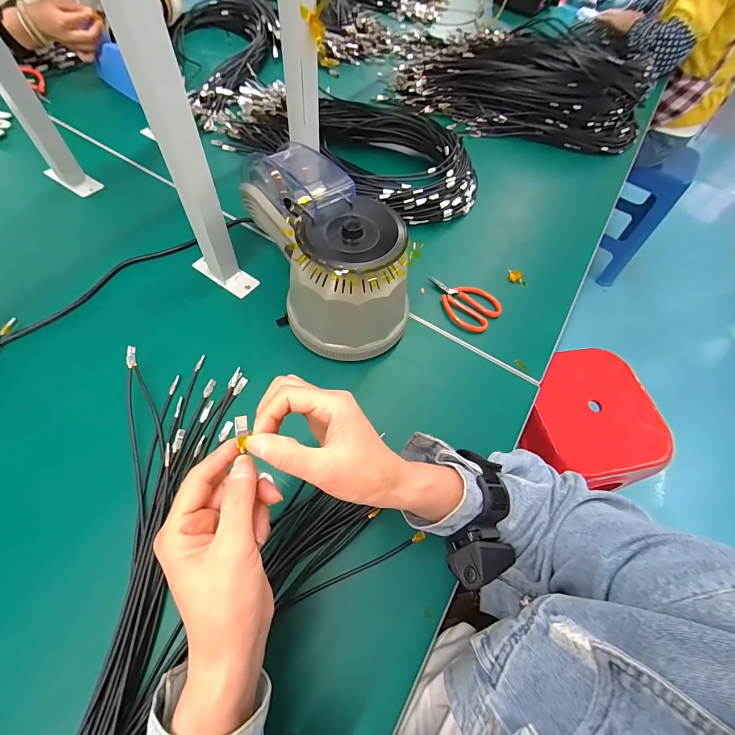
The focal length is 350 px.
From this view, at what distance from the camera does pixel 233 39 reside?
925 mm

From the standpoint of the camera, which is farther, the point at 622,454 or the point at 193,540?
the point at 622,454

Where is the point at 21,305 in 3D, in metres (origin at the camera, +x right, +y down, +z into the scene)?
(-0.468, -0.084, 0.475)

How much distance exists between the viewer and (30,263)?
0.505 metres

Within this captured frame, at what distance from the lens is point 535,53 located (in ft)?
2.498

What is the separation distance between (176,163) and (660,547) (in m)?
0.523

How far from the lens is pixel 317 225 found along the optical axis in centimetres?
38.6

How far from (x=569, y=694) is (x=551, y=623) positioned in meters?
0.037

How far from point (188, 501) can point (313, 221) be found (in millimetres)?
298

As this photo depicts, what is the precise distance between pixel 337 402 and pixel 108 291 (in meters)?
0.449

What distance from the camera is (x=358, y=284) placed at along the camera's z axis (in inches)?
14.60

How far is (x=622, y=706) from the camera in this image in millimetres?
178

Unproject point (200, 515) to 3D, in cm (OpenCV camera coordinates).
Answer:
(-10.5, 9.3, 22.1)

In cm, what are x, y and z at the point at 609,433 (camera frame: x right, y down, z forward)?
(54.5, 14.8, 79.1)

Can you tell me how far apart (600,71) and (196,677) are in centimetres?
111.7

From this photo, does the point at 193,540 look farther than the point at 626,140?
No

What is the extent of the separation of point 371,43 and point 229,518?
1.223 meters

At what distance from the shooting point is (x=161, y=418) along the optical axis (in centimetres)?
40.1

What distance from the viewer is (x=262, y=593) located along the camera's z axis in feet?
0.693

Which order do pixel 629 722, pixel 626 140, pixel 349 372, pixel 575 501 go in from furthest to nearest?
pixel 626 140
pixel 349 372
pixel 575 501
pixel 629 722

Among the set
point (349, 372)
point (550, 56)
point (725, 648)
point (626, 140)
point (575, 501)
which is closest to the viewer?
point (725, 648)

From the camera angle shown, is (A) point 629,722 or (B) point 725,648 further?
(A) point 629,722

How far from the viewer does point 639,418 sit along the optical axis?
0.758 metres
